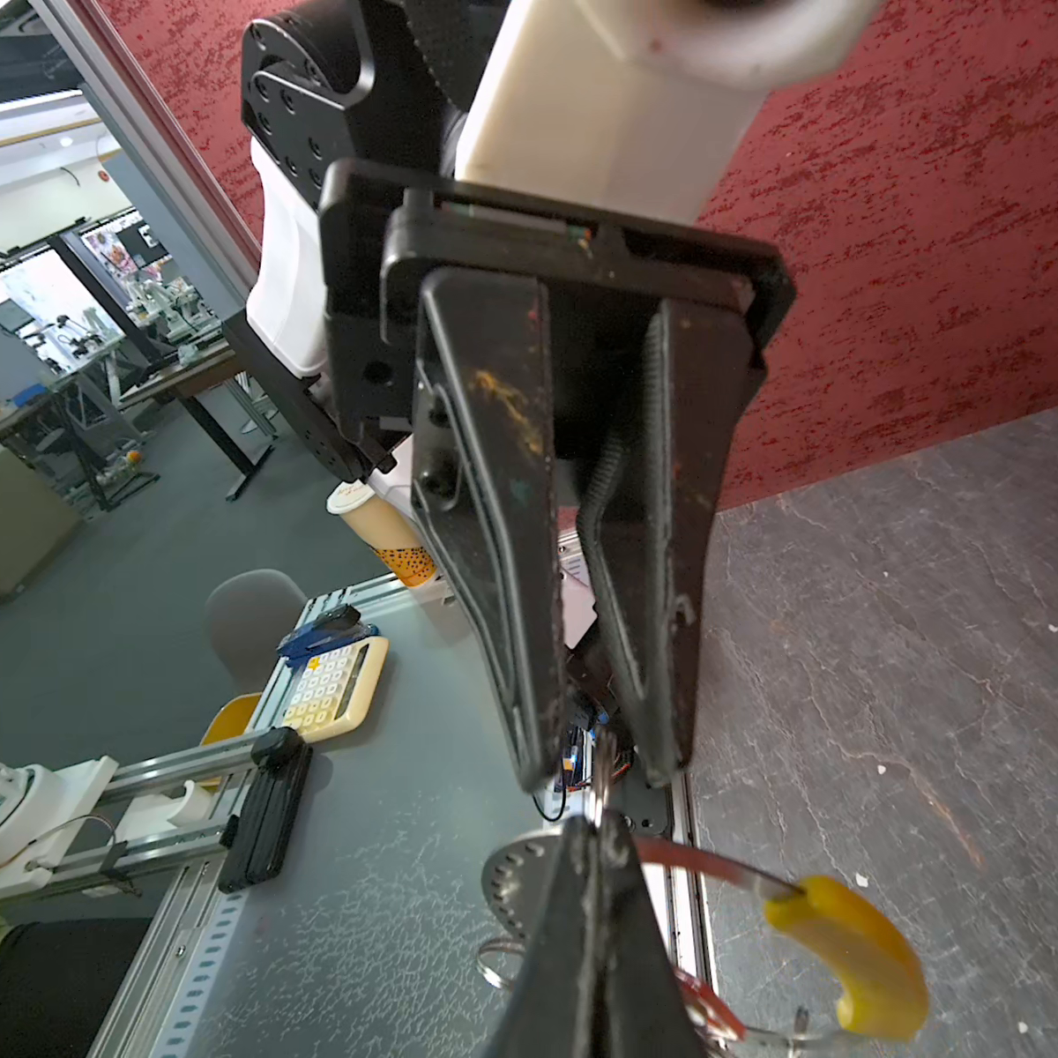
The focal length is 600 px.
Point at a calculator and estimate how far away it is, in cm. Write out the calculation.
Position in the image: (327, 703)
Opposite edges: (315, 740), (346, 645)
Size in the image = sqrt((346 - 315)^2 + (740 - 645)^2) = 100 px
Real size: about 11.8 cm
Distance = focal length * real size / size in the image = 600 * 11.8 / 100 = 70.8 cm
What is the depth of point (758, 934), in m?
0.416
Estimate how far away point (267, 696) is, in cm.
83.3
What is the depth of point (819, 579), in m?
0.609
